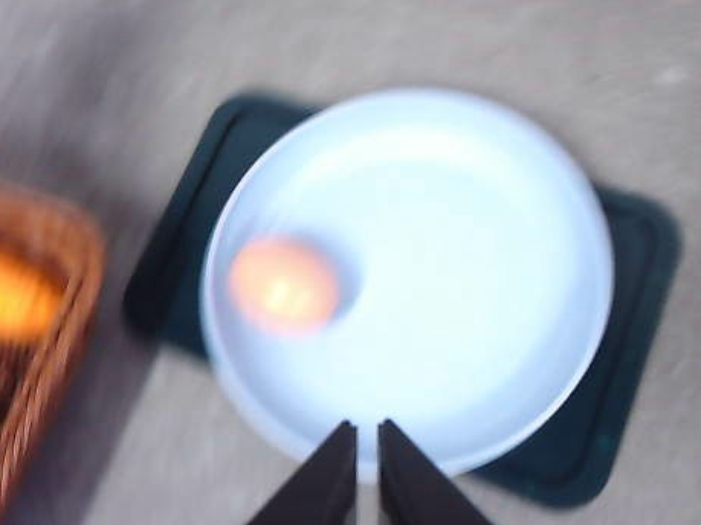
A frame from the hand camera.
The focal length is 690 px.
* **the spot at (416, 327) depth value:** 13.7 inches
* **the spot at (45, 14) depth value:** 18.3 inches
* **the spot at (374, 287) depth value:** 14.1 inches
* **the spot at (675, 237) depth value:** 13.2 inches
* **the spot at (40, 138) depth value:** 17.1 inches
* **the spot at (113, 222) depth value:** 16.0 inches
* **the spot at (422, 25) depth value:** 16.1 inches
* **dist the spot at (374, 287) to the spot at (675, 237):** 5.9 inches
